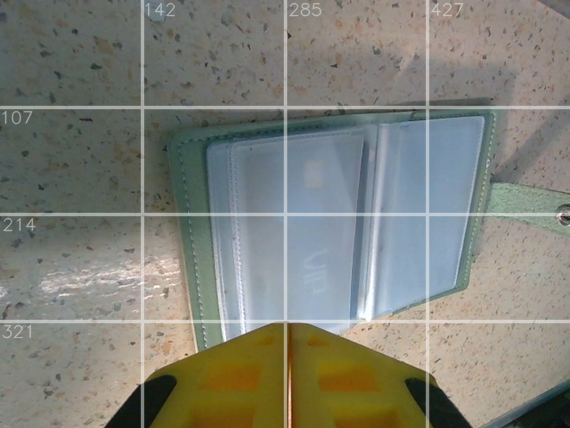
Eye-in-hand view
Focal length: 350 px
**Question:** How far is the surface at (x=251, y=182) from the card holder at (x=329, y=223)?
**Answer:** 0.039 m

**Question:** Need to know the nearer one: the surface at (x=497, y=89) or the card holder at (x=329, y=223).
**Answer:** The card holder at (x=329, y=223)

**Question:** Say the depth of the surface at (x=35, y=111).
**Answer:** 0.095 m

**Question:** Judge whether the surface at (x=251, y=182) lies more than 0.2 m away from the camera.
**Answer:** No

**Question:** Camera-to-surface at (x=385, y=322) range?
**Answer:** 0.192 m

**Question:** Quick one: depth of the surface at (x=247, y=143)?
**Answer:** 0.113 m

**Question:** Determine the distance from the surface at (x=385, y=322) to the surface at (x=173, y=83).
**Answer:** 0.160 m

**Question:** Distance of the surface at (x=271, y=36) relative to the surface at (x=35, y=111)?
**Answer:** 0.075 m

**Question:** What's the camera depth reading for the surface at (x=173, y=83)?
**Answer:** 0.108 m

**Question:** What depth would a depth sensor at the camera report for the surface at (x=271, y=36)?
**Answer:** 0.116 m

